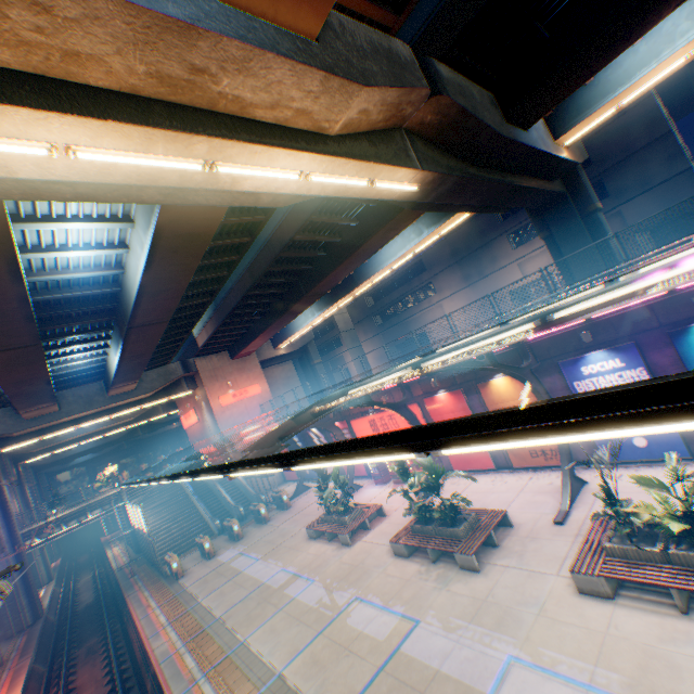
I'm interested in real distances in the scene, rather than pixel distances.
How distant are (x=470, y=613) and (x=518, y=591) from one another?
4.84 ft

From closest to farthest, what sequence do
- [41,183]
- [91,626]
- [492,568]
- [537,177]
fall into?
[41,183] → [492,568] → [537,177] → [91,626]

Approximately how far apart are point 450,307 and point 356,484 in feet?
80.8

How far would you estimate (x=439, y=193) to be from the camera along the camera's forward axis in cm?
1328

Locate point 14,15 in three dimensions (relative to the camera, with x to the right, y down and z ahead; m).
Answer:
(-4.22, -4.21, 4.41)

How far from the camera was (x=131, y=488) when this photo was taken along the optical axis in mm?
31609

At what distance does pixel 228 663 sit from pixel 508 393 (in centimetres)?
1491

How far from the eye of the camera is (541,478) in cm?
1513

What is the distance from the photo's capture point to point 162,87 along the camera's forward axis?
599cm

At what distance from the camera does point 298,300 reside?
1003 inches

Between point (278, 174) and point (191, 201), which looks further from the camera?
point (191, 201)

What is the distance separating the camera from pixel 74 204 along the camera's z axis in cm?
1085

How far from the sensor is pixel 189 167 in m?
6.94

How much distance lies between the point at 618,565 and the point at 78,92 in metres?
14.4

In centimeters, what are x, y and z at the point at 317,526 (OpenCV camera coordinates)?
(-159, 958, 1853)

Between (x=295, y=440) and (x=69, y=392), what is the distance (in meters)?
18.9

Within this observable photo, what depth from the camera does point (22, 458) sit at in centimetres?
3678

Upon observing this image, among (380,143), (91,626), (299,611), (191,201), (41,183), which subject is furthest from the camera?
(91,626)

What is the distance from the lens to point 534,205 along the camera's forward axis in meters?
20.2

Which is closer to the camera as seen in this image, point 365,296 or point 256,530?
point 256,530

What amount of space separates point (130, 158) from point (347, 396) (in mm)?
6297

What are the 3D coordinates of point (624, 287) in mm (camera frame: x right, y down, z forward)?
(3131, -668, 3922)
